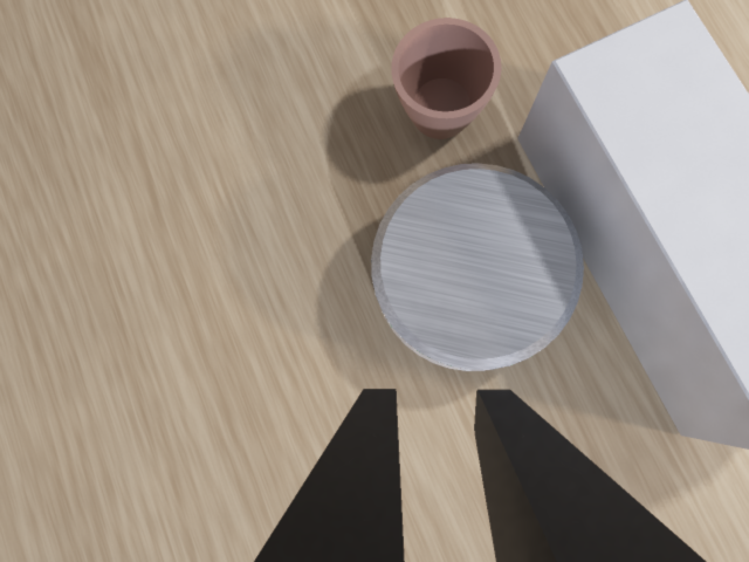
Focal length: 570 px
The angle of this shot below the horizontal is 79°.
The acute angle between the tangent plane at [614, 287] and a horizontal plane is 90°.
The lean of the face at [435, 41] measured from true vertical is 10°.
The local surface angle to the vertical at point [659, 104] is 90°.
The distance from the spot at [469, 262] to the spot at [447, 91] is 3.6 in.
